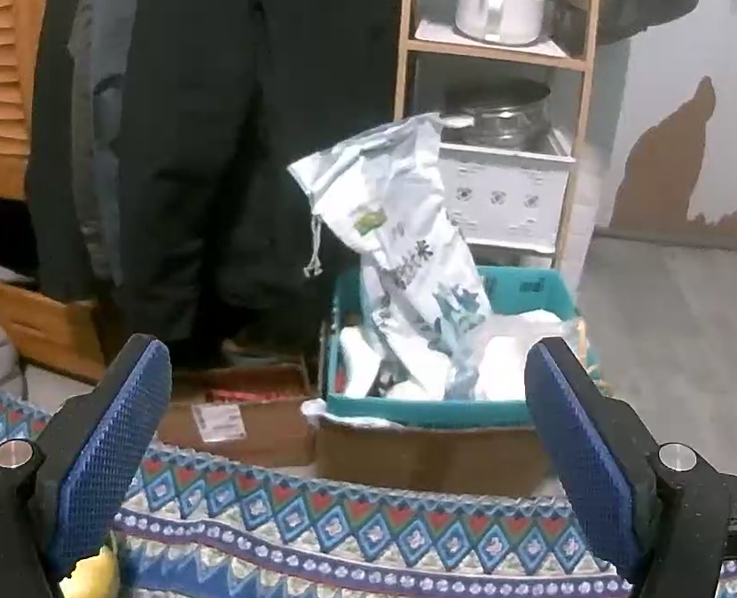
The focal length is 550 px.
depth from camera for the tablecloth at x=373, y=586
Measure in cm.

about 43.0 centimeters

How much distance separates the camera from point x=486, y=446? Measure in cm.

about 67.6 centimeters

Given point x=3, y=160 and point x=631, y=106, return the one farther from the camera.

point x=631, y=106

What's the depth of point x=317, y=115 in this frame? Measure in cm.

about 65.7 centimeters

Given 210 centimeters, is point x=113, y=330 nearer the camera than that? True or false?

true

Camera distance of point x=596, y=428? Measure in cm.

about 8.5 centimeters

